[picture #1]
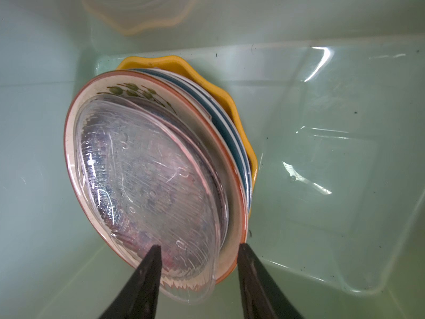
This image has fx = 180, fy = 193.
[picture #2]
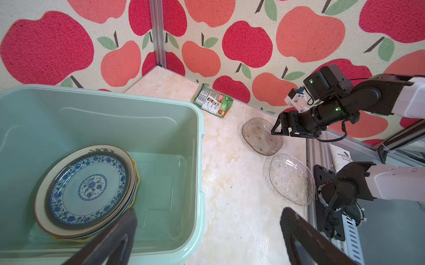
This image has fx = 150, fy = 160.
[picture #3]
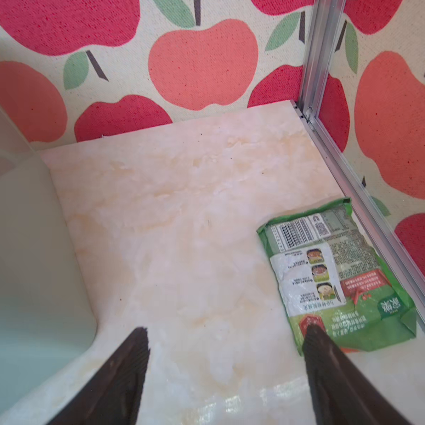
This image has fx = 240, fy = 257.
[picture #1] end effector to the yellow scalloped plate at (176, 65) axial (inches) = 3.6
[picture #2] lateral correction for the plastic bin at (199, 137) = left
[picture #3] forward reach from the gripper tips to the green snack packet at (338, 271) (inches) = 5.2
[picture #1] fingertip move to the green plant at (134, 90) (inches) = left by 1.7; up by 2.7; forward by 2.6
